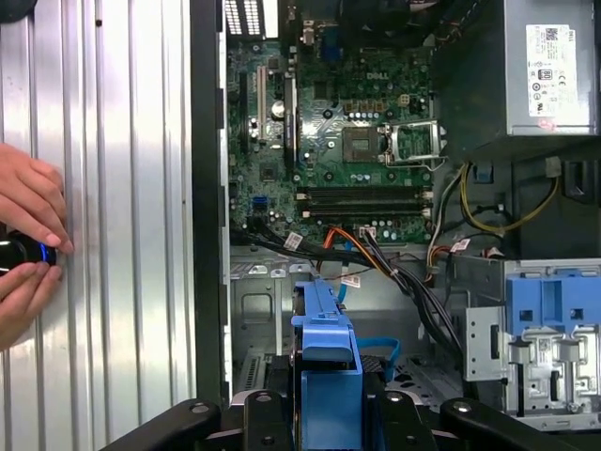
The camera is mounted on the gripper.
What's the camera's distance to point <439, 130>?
About 42.5 cm from the camera.
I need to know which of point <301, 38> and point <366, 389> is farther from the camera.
point <301, 38>
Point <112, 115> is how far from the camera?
Somewhere near 45.4 cm.
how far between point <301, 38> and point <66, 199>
Roughly 34.1 cm.
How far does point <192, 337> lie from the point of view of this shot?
Its depth is about 45.6 cm.
